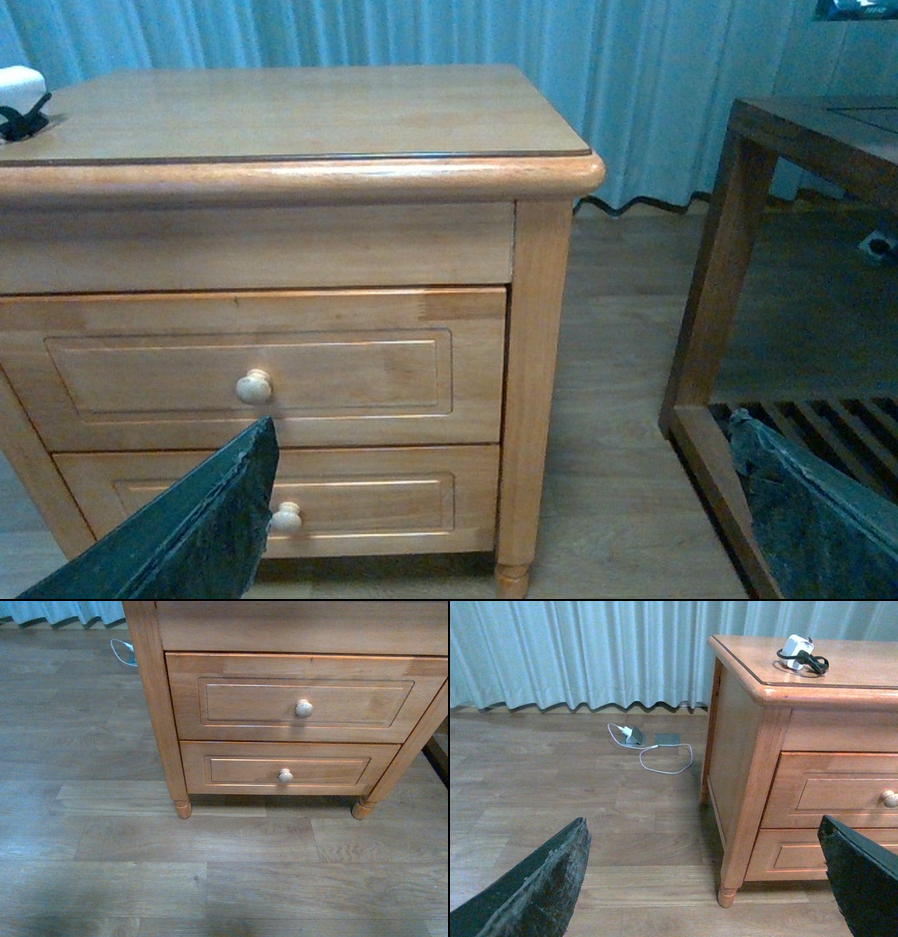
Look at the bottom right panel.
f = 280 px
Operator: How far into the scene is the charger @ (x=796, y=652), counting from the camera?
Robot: 37.7 cm
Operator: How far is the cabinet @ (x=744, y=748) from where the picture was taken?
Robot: 43.6 cm
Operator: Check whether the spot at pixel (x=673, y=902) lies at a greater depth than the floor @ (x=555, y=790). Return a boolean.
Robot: false
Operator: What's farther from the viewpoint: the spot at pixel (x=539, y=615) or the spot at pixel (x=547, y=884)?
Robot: the spot at pixel (x=539, y=615)
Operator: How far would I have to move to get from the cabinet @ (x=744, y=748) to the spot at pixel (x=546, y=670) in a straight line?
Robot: 137.4 cm
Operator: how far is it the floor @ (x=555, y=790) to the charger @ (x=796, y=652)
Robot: 87.9 cm
